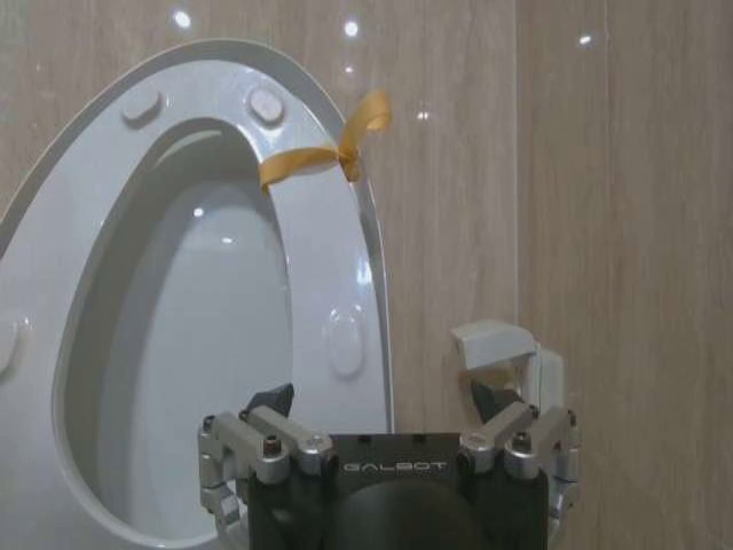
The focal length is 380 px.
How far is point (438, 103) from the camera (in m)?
0.732
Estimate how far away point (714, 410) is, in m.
0.335
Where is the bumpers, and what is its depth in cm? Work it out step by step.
Pixel: (266, 107)
Opposite edges: (251, 91), (280, 120)
Size in the image = sqrt((280 - 251)^2 + (120 - 91)^2) = 41 px
True size: about 4.2 cm
Distance = focal length * true size / size in the image = 380 * 4.2 / 41 = 38.9 cm
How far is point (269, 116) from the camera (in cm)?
38.1
